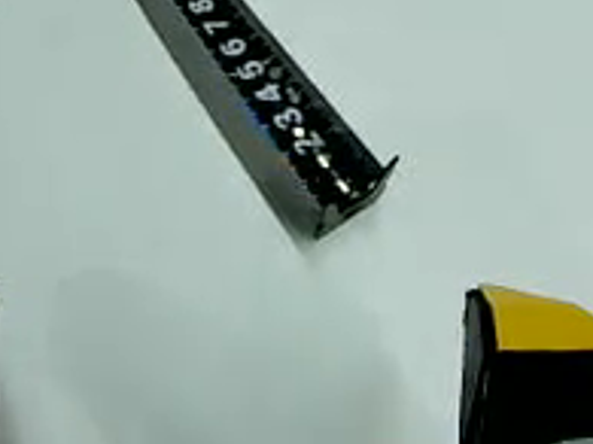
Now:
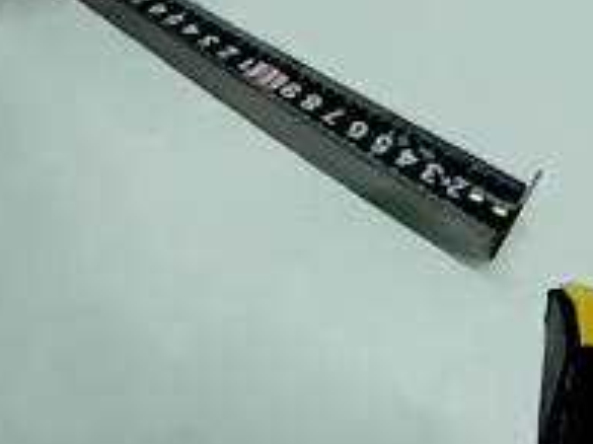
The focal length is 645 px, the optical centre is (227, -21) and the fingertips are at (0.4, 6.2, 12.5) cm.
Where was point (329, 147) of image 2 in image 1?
[199, 58]
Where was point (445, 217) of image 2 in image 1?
[282, 173]
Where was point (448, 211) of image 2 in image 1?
[284, 167]
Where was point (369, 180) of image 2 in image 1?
[225, 107]
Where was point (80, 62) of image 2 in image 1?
out of view
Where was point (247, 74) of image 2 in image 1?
out of view
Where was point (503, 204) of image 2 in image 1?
[349, 181]
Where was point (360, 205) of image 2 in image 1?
[211, 131]
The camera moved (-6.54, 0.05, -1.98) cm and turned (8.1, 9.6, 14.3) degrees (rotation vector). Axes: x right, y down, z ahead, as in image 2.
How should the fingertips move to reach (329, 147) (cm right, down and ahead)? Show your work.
In image 1: (199, 58)
Lens distortion: small
Without the rotation = (199, 58) rotated by (-8.1, -9.6, -14.3) degrees = (121, 173)
Parallax in x = 121 - 329 = -208 px
Pixels from centre = 121 - 227 = -106 px
Depth = (focal length · move right - pixels from centre · move ahead) / parallax = (645 · (-6.54) - (-106) · (-1.98)) / (-208) = (-4218.3 - 209.88) / (-208) = -4428.18 / (-208) = 21.3 cm
Right of the camera ≈ 3.5 cm
Down from the camera ≈ 5.7 cm
From the fingertips = (right, down, depth) - fingertips = (3.5, 5.7, 21.3) - (0.4, 6.2, 12.5) = (3.1, -0.5, 8.8) cm
Would closing now pinch that exact spot? no
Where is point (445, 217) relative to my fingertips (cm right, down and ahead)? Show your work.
In image 1: (282, 173)
Lens distortion: too large to triangulate
Estimated depth ≈ 18.4 cm
Right of the camera ≈ 6.8 cm
Down from the camera ≈ 7.4 cm
From the fingertips = (right, down, depth) - fingertips = (6.8, 7.4, 18.4) - (0.4, 6.2, 12.5) = (6.4, 1.2, 5.9) cm
Would closing now pinch that exact spot? no
